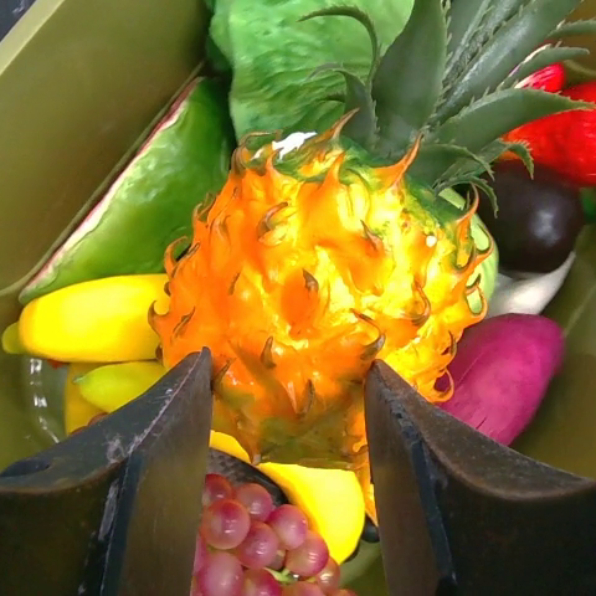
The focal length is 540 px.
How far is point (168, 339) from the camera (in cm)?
16.3
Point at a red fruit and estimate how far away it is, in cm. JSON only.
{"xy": [577, 139], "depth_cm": 28.3}
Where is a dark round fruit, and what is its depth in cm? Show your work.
Pixel: (537, 222)
Edge pixels: (511, 270), (548, 168)
Apparent span = sqrt((548 - 511)^2 + (270 - 168)^2) = 109 px
Real span ≈ 5.7 cm
Depth = focal length * real span / apparent span = 540 * 5.7 / 109 = 28.2 cm
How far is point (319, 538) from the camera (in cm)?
23.3
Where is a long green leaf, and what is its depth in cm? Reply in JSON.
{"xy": [508, 108], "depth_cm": 16.4}
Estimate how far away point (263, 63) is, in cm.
21.7
